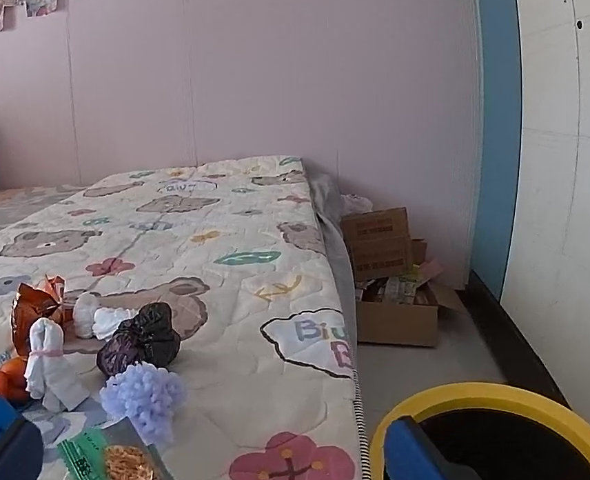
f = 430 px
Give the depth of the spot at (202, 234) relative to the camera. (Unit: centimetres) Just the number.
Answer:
84.7
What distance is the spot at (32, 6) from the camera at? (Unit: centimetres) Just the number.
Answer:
157.9
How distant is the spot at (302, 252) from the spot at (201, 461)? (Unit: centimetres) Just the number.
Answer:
47.7
